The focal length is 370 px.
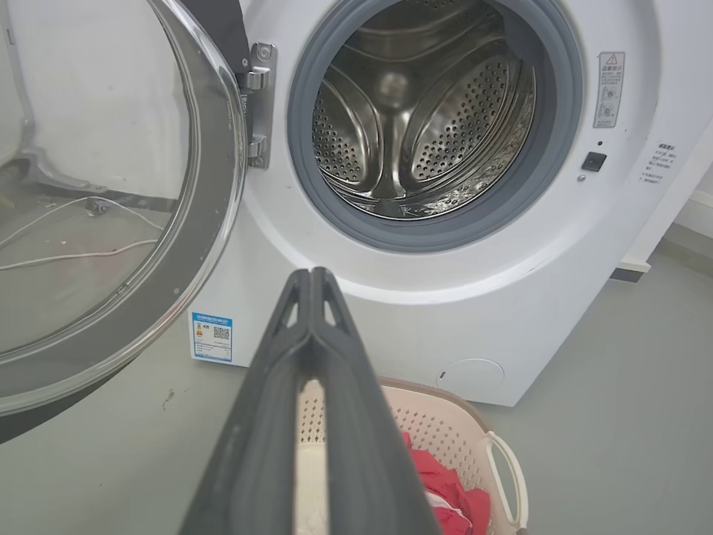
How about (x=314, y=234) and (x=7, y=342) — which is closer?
(x=7, y=342)

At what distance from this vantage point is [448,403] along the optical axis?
0.554 m

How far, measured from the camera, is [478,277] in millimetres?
565

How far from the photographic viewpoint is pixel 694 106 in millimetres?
415

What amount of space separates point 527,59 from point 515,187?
0.152 meters

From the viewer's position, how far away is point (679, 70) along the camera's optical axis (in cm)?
39.4

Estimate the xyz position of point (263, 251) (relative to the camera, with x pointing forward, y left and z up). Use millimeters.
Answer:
(515, 135, 23)

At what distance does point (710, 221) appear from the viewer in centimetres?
153.9

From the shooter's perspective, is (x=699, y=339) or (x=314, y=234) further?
(x=699, y=339)

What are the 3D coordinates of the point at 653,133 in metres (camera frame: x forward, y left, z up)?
(0.431, -0.336, 0.152)

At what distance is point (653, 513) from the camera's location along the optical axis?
63.2 cm

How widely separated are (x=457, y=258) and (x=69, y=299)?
1.540 feet

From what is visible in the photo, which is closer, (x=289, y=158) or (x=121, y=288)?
(x=121, y=288)

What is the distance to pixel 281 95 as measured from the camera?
41.6cm

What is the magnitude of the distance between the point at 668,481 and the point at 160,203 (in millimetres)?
939

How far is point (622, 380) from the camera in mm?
889

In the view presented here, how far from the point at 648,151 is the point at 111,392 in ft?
2.795
